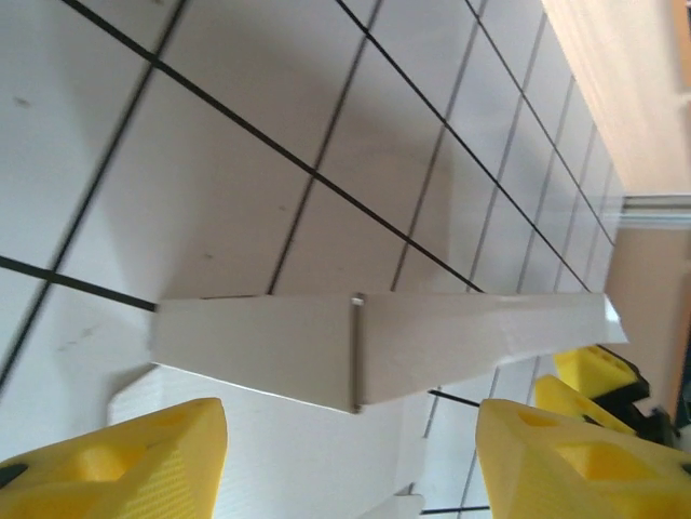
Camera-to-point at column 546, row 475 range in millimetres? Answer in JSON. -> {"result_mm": 64}
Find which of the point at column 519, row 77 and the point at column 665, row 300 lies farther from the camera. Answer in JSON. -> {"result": "point at column 665, row 300"}
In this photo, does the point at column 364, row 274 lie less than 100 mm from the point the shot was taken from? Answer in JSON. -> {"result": false}
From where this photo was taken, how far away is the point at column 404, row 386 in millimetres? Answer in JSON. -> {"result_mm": 115}
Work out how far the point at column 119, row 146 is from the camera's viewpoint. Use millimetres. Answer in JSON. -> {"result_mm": 179}
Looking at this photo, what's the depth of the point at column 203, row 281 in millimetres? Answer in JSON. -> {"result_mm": 211}
